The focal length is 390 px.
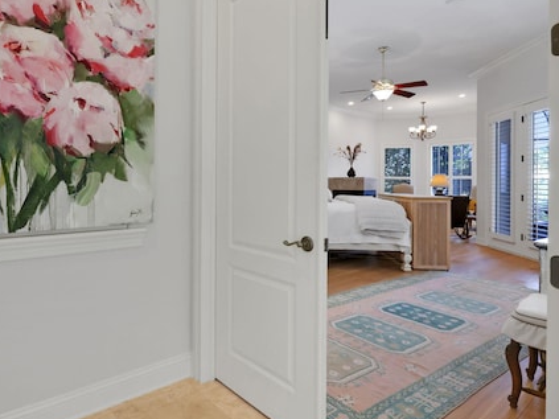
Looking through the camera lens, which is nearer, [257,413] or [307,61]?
[307,61]

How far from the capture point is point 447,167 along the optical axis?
1076cm

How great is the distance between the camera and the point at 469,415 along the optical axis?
214cm

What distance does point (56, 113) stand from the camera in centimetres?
154

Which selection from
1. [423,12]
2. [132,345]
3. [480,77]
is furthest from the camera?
[480,77]

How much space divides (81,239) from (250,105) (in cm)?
104

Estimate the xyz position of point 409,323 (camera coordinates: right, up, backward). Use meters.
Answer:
(1.00, -0.89, -3.35)

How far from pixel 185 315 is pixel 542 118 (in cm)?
578

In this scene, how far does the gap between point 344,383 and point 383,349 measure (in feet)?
1.89

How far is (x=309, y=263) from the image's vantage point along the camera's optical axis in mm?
1693

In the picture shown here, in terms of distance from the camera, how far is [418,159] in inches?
436

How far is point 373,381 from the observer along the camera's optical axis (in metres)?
2.40

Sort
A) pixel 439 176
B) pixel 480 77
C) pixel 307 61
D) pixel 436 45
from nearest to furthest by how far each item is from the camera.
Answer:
pixel 307 61
pixel 436 45
pixel 480 77
pixel 439 176

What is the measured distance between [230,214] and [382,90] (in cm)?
390

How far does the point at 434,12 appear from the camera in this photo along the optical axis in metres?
4.36

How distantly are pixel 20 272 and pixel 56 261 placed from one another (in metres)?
0.15

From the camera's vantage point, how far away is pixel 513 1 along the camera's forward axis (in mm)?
4232

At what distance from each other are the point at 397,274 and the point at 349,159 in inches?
225

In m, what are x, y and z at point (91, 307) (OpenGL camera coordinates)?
(-0.90, -0.47, -1.77)

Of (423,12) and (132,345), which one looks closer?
(132,345)

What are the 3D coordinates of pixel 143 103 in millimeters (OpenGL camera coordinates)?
(-688, 532, -1836)

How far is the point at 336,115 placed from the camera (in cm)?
998

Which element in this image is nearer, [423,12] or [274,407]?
[274,407]
